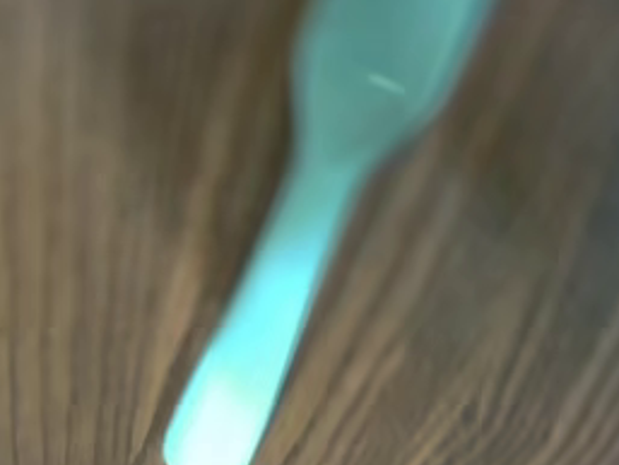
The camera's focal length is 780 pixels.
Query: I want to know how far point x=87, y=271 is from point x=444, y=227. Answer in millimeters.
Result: About 82mm
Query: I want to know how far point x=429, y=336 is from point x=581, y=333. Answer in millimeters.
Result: About 30mm
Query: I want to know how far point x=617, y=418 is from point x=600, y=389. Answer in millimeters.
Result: About 9mm
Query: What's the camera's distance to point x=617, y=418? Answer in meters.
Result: About 0.171m
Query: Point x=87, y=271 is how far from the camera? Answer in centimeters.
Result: About 18.0cm
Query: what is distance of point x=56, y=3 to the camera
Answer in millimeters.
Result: About 150mm
